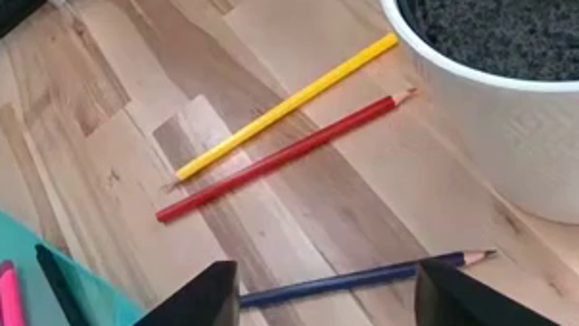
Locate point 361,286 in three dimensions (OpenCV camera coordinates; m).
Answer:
(0.037, 0.063, 0.317)

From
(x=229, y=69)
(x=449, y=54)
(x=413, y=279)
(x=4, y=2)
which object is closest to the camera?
(x=449, y=54)

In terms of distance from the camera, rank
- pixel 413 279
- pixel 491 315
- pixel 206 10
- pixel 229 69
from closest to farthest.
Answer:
pixel 491 315 → pixel 413 279 → pixel 229 69 → pixel 206 10

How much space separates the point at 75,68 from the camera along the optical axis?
1.637ft

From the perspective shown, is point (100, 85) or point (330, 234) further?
point (100, 85)

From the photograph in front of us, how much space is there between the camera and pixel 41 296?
39.3cm

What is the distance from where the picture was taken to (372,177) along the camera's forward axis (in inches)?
13.60

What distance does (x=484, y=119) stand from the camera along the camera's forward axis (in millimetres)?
209

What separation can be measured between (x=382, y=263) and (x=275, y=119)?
0.395 ft

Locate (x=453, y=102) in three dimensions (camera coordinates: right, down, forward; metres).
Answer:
(0.056, -0.021, 0.215)

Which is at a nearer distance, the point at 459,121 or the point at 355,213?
the point at 459,121

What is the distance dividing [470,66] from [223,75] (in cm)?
23.9

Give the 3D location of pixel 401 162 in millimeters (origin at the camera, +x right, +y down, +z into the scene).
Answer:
(61, 0, 343)

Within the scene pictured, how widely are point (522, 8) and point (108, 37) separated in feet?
1.203

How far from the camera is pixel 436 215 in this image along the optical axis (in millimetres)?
320

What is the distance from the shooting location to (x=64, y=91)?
492 millimetres

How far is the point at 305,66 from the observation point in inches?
15.94

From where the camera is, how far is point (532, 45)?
21.2cm

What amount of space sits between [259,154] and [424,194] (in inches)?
4.23

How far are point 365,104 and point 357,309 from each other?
0.124m

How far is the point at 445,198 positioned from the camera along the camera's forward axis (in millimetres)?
323

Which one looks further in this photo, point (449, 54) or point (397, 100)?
point (397, 100)

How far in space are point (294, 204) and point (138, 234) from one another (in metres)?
0.105
